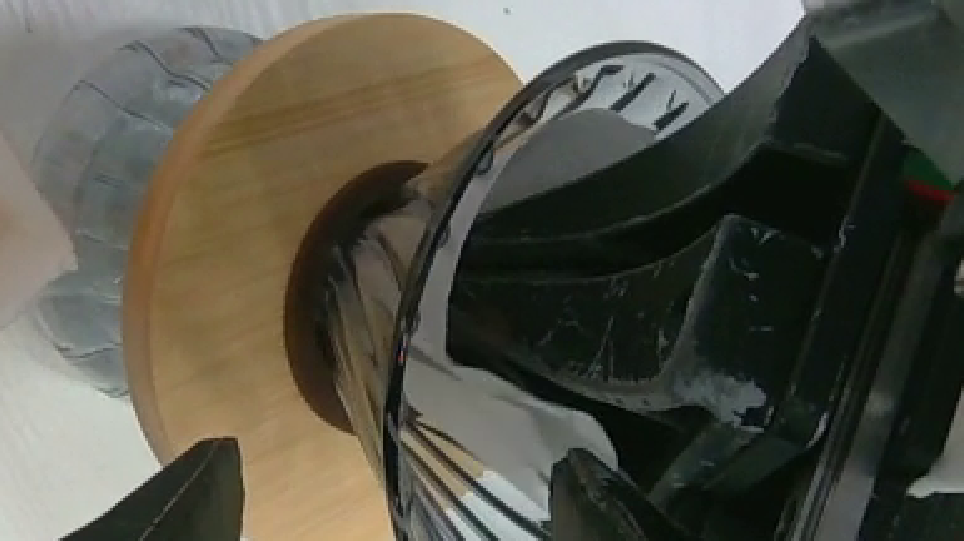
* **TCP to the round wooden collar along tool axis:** 7.9 cm
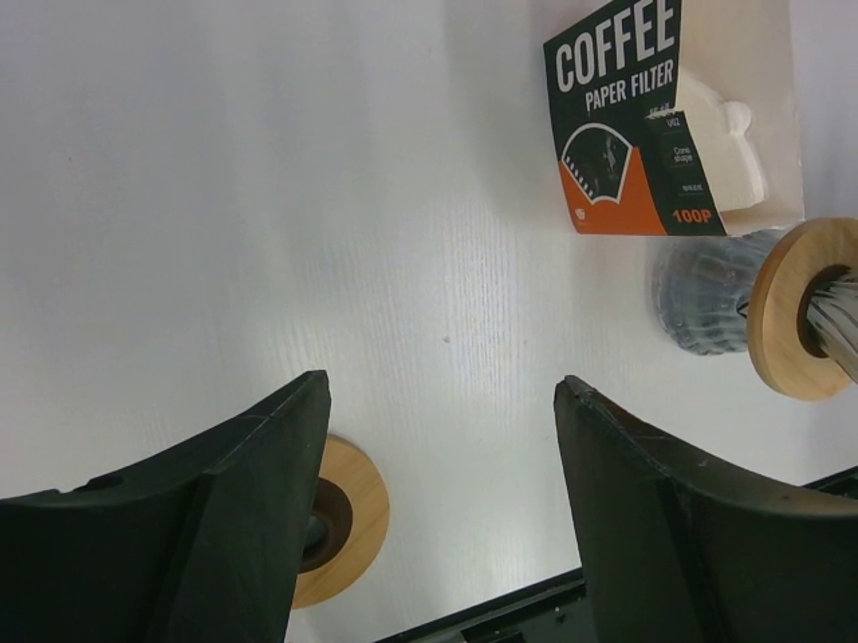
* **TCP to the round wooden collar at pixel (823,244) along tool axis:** 16.5 cm
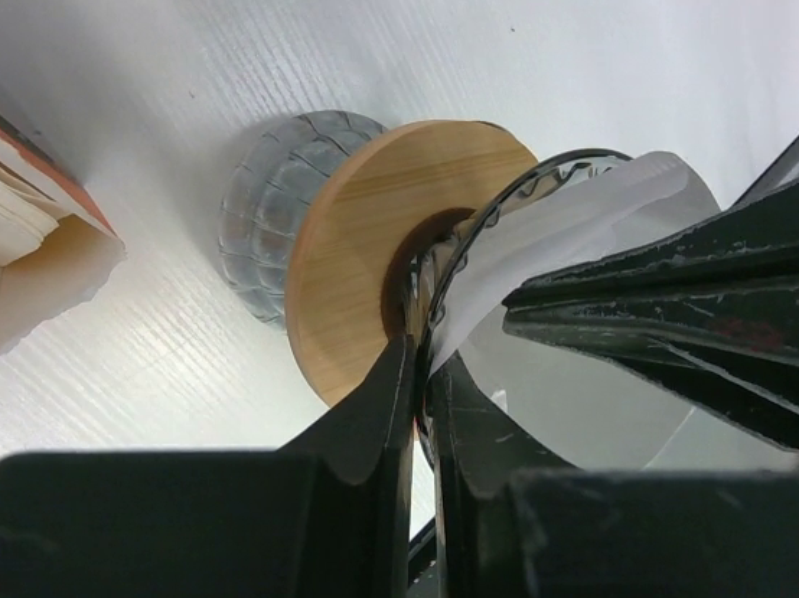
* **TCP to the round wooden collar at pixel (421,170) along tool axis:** 6.6 cm
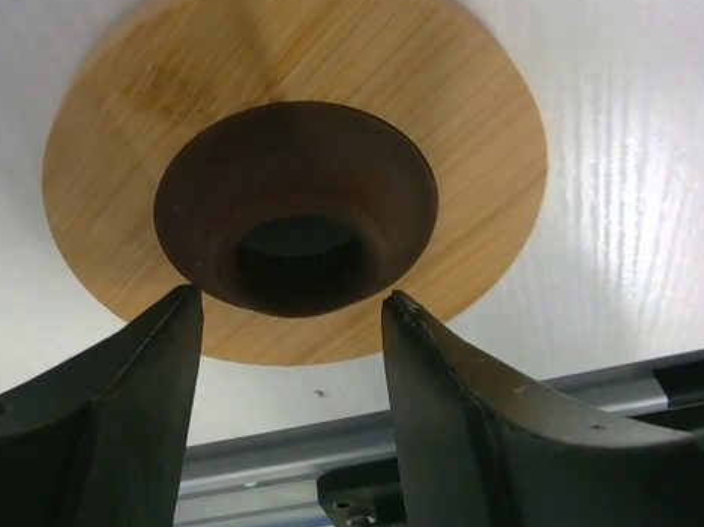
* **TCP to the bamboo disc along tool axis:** 1.9 cm
